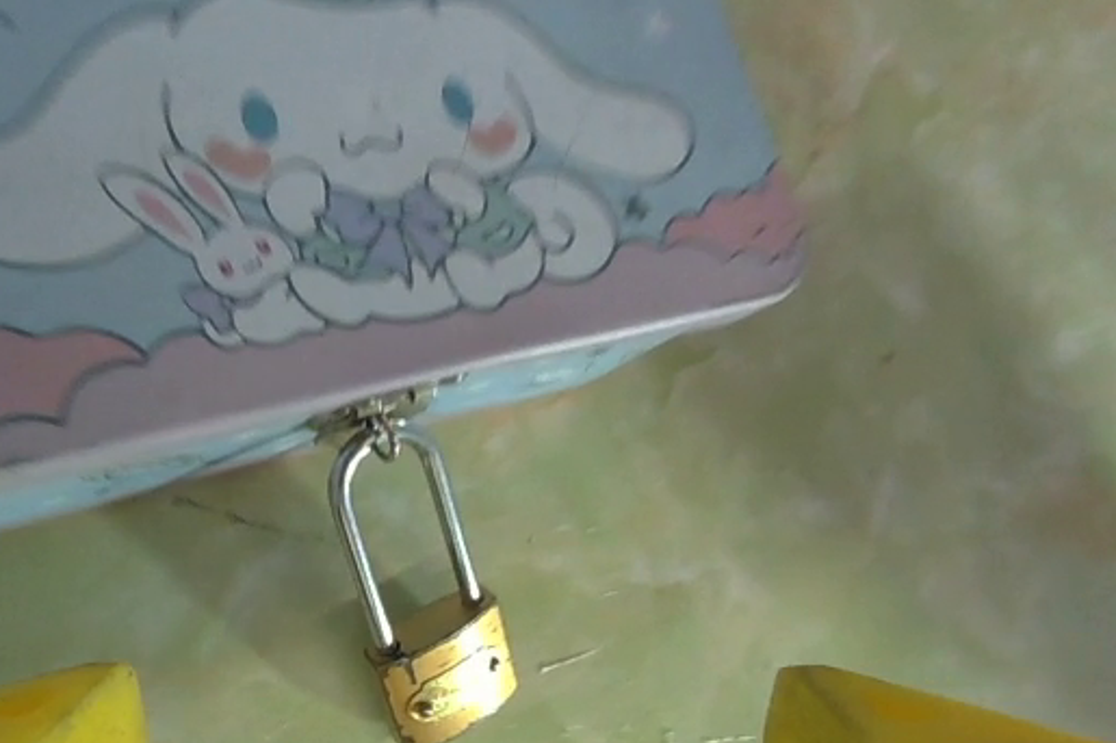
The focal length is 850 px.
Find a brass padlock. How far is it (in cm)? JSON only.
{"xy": [440, 666], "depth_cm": 17.5}
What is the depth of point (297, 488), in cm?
19.4
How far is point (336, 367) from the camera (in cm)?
12.6
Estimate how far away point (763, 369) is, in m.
0.253
